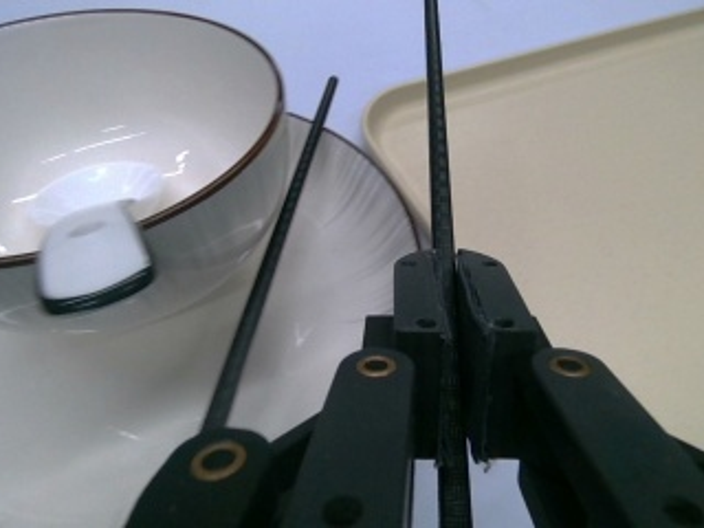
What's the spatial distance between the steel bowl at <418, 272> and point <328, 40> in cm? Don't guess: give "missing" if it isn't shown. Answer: missing
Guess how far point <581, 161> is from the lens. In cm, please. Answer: Approx. 22.3 cm.
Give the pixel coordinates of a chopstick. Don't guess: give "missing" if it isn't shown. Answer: <436, 141>
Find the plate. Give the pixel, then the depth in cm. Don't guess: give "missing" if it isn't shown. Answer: <348, 207>, 18.9 cm
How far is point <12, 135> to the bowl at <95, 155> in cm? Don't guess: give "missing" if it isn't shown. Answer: Approx. 2.5 cm.
